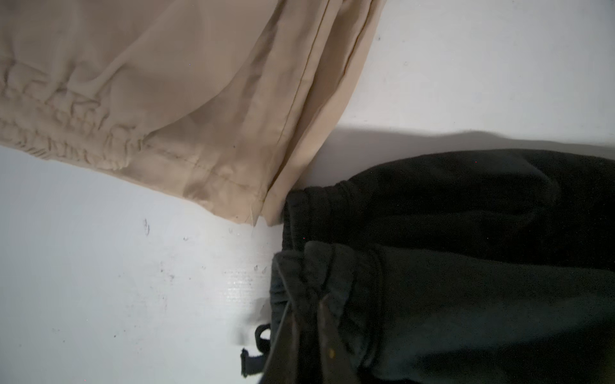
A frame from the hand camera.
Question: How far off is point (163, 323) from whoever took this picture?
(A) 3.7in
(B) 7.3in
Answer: (B) 7.3in

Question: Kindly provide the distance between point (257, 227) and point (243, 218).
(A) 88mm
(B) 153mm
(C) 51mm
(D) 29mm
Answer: (D) 29mm

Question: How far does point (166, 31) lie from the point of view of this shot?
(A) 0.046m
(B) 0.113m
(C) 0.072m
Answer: (B) 0.113m

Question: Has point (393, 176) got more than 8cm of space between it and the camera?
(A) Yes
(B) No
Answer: (A) Yes

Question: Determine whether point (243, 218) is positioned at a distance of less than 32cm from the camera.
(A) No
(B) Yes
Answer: (B) Yes

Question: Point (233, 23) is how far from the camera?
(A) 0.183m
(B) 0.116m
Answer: (B) 0.116m

